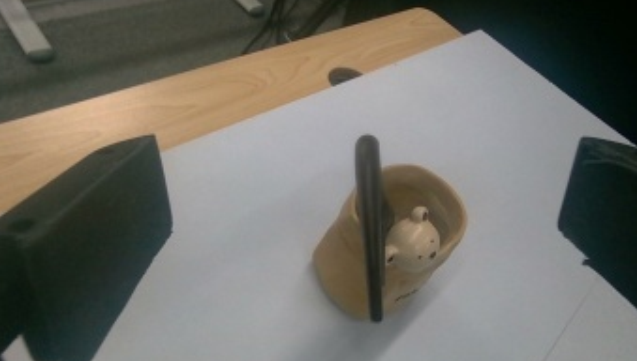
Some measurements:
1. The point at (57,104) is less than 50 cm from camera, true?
No.
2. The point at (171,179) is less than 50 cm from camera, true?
Yes.
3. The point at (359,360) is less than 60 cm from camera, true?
Yes.
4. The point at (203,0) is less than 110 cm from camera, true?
No.
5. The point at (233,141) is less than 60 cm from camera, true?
Yes.
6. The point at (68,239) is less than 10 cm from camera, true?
Yes.
